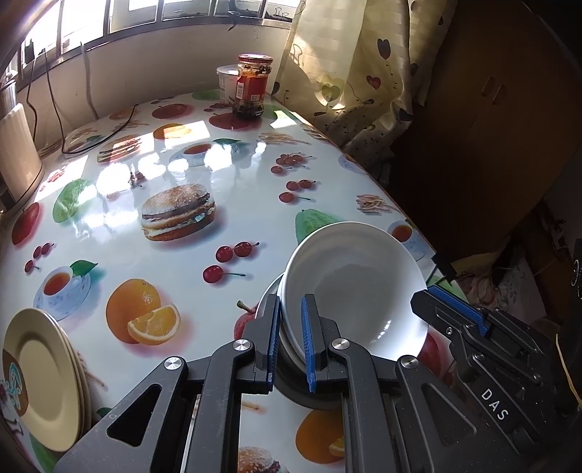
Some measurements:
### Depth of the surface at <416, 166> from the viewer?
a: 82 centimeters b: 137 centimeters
a

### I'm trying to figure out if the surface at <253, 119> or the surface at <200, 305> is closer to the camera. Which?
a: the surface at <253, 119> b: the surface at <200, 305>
b

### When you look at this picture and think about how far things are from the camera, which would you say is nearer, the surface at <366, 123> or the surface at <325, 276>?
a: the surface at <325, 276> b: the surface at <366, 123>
a

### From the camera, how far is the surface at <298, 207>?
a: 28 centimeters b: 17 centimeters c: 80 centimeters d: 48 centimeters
a

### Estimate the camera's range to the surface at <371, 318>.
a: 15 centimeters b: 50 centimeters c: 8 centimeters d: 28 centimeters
a

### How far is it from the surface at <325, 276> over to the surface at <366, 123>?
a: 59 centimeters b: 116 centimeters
a

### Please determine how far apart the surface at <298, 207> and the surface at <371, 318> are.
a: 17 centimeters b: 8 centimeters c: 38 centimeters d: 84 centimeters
a

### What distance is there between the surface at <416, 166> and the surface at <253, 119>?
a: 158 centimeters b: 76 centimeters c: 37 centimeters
b

